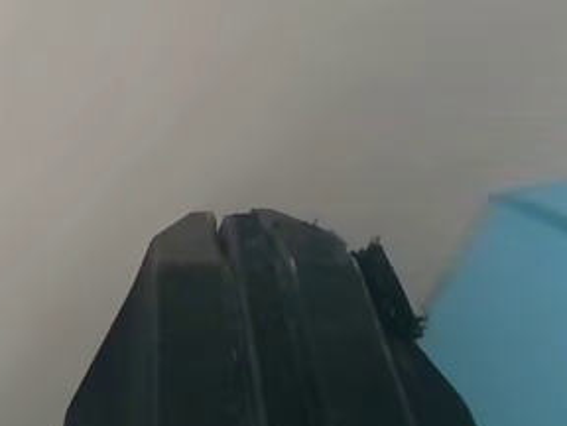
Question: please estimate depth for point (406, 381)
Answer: 64 mm

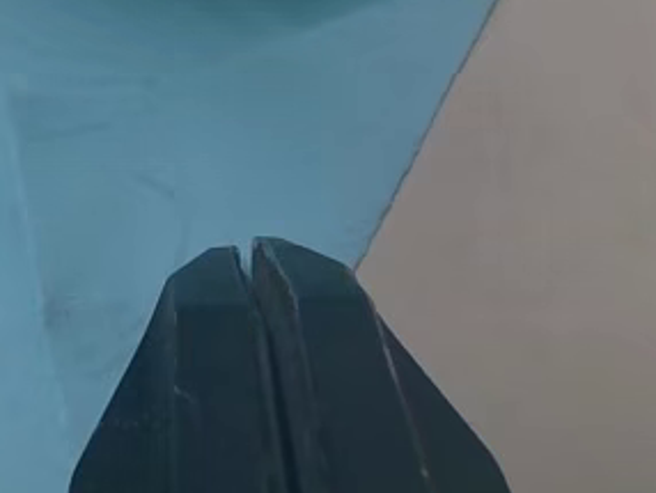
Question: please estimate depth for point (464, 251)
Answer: 111 mm

